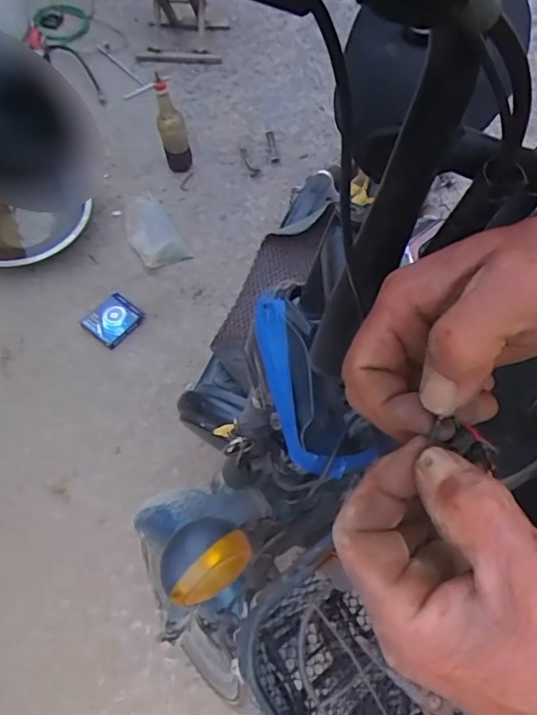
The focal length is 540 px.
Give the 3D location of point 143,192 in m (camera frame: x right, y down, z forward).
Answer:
(-0.354, -0.468, 1.537)

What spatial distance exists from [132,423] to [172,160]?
80.4cm

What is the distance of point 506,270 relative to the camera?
0.19m

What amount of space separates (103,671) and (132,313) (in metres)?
0.78

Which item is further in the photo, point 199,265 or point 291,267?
point 199,265

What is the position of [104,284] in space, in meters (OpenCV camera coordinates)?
(-0.428, -0.191, 1.419)

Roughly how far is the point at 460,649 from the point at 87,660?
1.08 m

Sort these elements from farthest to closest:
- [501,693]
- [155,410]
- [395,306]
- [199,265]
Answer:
[199,265] → [155,410] → [395,306] → [501,693]

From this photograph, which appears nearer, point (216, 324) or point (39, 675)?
point (39, 675)

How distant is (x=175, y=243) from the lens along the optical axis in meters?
1.45

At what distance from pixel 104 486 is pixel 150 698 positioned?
1.373 feet

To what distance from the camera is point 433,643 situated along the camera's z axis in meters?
0.18

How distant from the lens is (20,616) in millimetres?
1071

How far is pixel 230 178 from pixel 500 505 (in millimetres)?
1539

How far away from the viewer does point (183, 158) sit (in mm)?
1594

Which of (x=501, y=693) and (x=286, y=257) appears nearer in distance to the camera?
(x=501, y=693)

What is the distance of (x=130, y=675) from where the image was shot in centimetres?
103.0

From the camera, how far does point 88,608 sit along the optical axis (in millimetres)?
1088

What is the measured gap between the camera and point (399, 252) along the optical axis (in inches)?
10.54

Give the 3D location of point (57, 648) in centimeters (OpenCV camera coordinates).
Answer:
(-40.6, 56.1, 104.7)

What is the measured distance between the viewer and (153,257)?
4.738 ft

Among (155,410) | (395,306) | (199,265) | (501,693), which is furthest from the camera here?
(199,265)

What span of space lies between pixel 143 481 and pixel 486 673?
1101 millimetres
